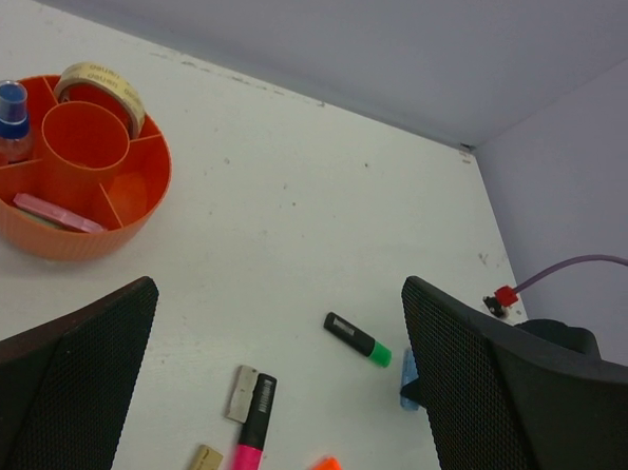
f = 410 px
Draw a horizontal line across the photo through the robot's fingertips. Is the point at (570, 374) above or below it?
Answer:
In the photo, the point at (570, 374) is below the robot's fingertips.
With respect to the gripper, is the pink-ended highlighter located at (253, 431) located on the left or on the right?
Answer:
Looks like left.
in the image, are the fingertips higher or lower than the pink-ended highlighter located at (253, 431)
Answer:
In the image, the fingertips appear higher than the pink-ended highlighter located at (253, 431).
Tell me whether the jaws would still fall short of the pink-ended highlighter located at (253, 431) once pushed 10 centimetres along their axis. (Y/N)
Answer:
N.
